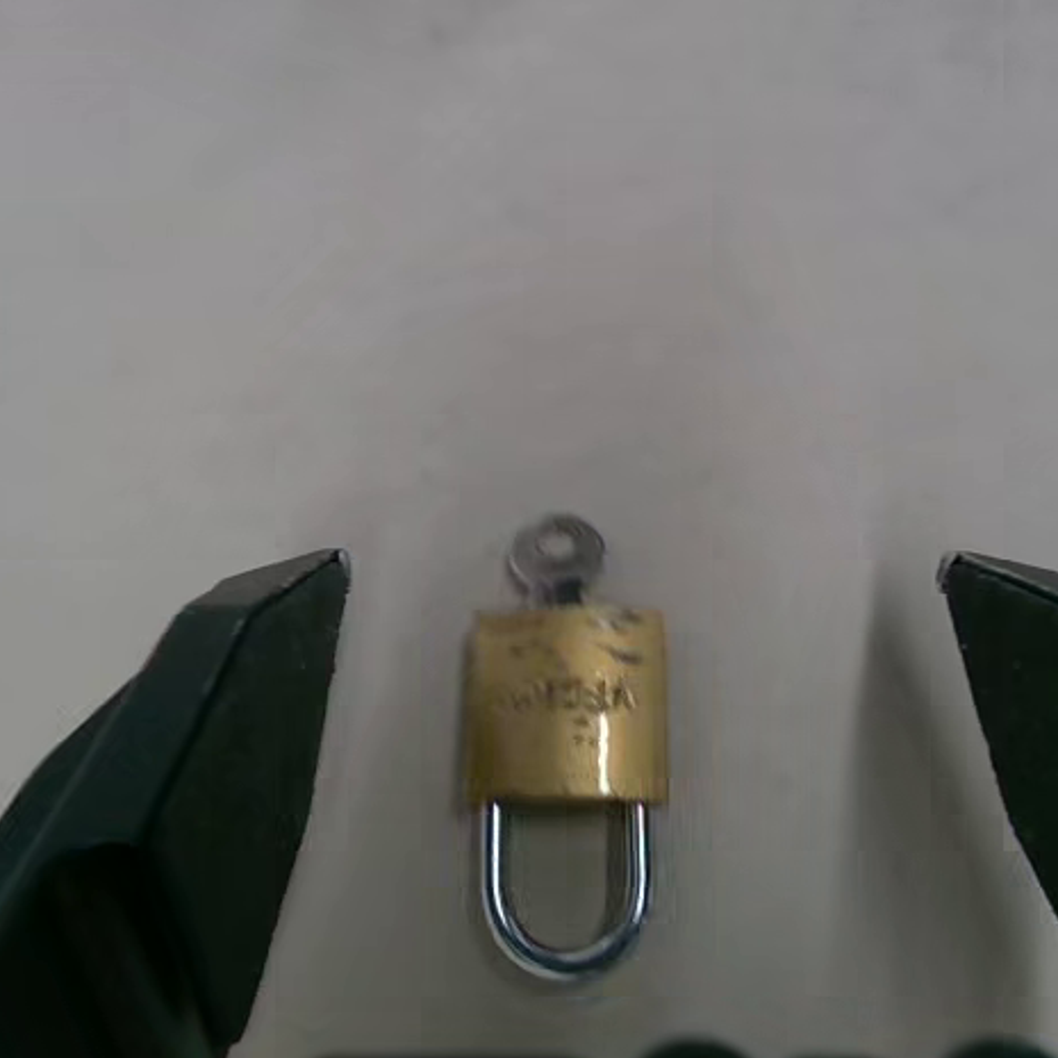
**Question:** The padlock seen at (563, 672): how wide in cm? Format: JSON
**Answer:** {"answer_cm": 2.2}

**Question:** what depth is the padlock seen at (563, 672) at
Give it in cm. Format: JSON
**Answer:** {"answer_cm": 9.7}

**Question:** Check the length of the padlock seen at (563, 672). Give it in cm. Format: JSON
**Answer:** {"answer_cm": 5.4}

